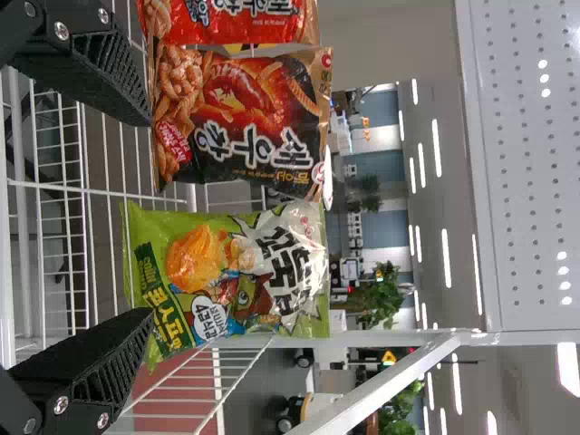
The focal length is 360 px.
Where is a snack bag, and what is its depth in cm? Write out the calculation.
Location: (216, 275)
Edge pixels: (125, 284), (328, 279)
Size in pixels = sqrt((328 - 125)**2 + (284 - 279)**2) = 203 px
Real size ~ 21.3 cm
Depth = focal length * real size / size in pixels = 360 * 21.3 / 203 = 37.8 cm
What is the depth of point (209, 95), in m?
0.39
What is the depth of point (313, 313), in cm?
39.8
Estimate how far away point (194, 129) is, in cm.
38.7
